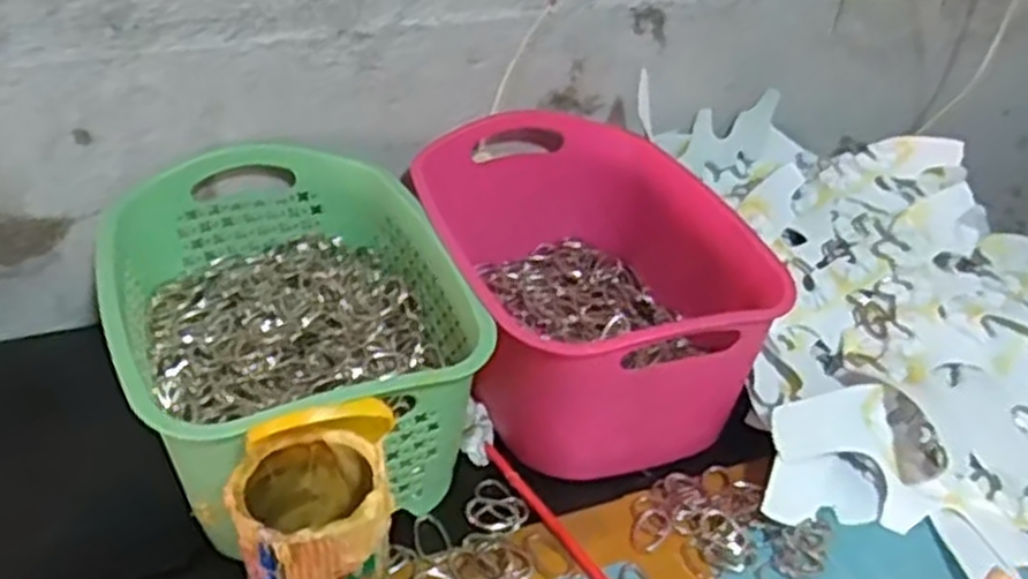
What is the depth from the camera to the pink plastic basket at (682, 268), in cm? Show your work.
Edges: (532, 109), (639, 472)
Actual size across the view ≈ 26.9 cm
Size in the image = √((639 - 532)² + (472 - 109)²) = 378 px
Focal length ≈ 890 px
Depth = focal length · actual size / size in the image = 890 · 26.9 / 378 = 63.3 cm
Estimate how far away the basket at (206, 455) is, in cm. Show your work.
Edges: (239, 146), (239, 558)
Actual size across the view ≈ 25.7 cm
Size in the image = 558 - 146 = 412 px
Depth = focal length · actual size / size in the image = 890 · 25.7 / 412 = 55.5 cm
